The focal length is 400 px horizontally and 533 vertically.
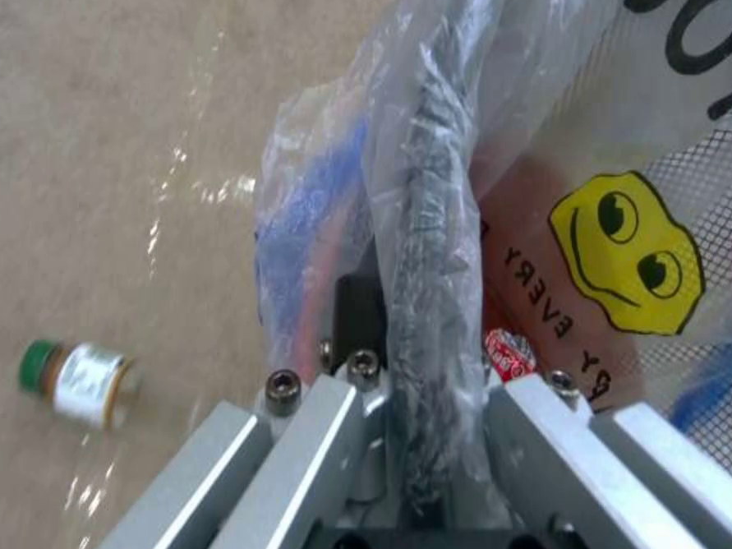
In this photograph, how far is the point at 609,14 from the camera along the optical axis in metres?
0.145

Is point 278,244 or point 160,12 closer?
point 278,244

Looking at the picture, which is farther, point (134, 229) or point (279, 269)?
point (134, 229)

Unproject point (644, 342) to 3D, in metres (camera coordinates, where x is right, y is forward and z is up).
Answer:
(0.141, 0.209, -0.026)

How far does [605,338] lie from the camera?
221 millimetres

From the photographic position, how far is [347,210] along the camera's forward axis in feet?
0.454

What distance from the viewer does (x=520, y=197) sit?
22.2 cm

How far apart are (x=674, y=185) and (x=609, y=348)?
74 millimetres

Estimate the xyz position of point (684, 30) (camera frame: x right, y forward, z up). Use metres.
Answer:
(0.110, 0.141, 0.063)

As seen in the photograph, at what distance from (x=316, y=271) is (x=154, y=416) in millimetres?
352

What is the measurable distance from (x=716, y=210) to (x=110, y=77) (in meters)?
0.644

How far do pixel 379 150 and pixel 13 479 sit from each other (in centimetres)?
45.6

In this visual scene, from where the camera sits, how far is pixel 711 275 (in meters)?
0.181

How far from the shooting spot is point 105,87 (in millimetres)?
534

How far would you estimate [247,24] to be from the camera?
62.9 centimetres

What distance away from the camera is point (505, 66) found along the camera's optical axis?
0.434ft

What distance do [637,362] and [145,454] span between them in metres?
0.421

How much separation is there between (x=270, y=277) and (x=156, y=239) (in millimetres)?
386

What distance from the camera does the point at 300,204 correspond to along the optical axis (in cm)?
15.4

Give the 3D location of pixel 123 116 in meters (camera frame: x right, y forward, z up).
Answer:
(-0.321, 0.525, 0.157)

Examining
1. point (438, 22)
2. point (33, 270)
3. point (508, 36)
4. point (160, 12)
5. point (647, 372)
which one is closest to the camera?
point (438, 22)

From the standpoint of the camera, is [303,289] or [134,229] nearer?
[303,289]

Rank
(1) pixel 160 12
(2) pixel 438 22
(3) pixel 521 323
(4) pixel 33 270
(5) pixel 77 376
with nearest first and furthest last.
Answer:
(2) pixel 438 22 → (3) pixel 521 323 → (5) pixel 77 376 → (4) pixel 33 270 → (1) pixel 160 12
